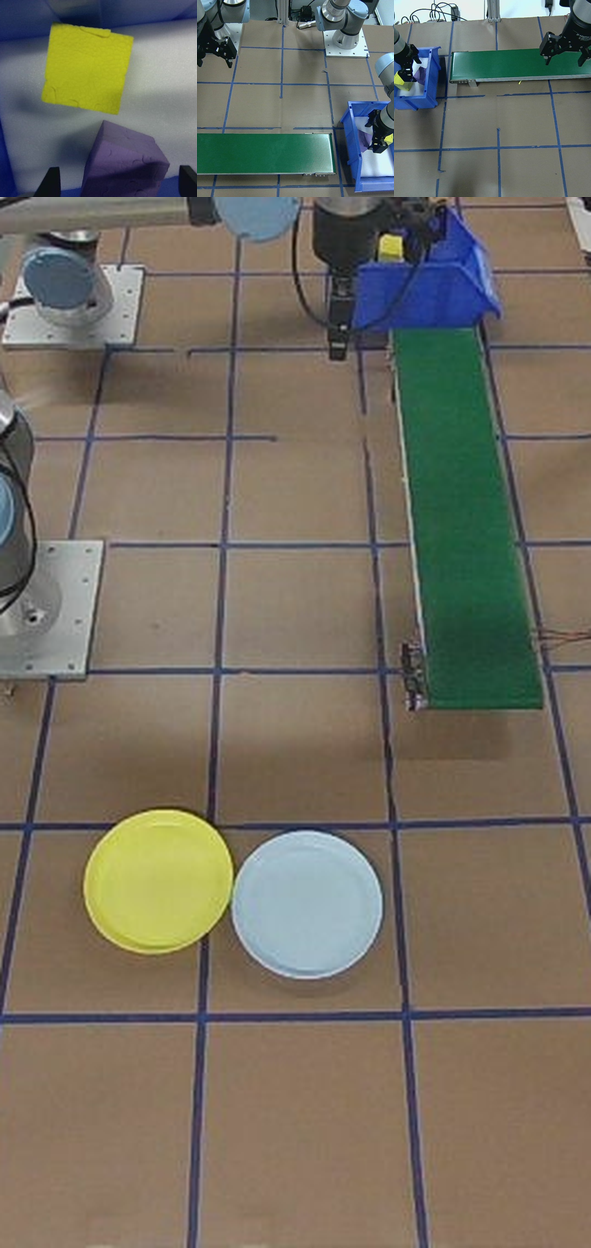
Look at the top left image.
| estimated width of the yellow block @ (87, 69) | 2.3 inches |
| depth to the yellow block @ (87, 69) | 5.6 inches |
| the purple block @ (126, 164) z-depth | 6.2 inches |
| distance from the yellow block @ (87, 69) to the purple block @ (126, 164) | 3.2 inches |
